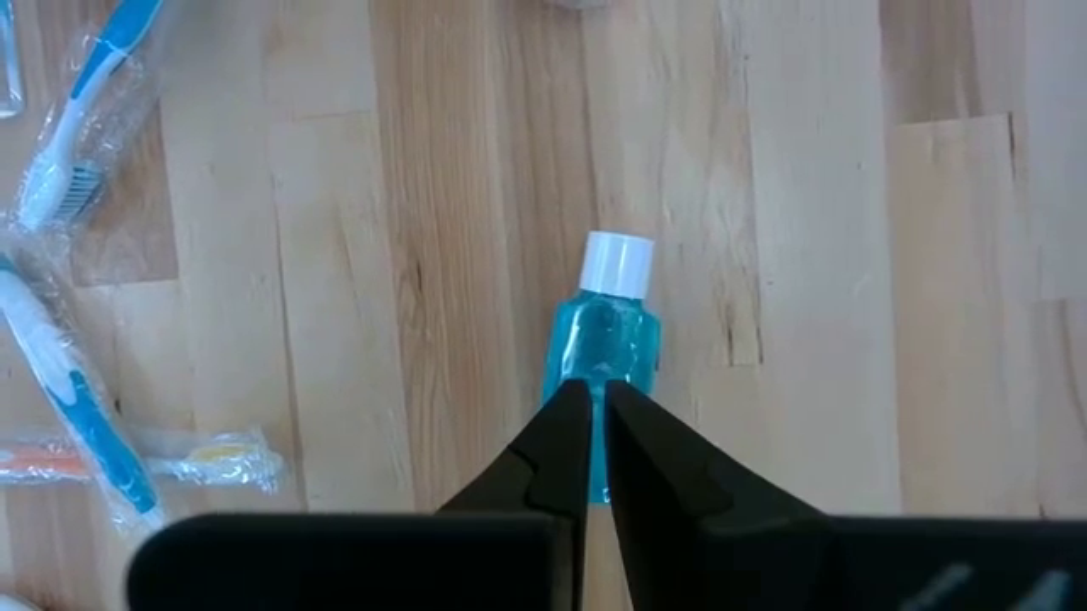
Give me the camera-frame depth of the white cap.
17.6 cm.
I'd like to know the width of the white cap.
2.2 cm.
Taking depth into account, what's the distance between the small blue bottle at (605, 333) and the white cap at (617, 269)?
2.1 cm.
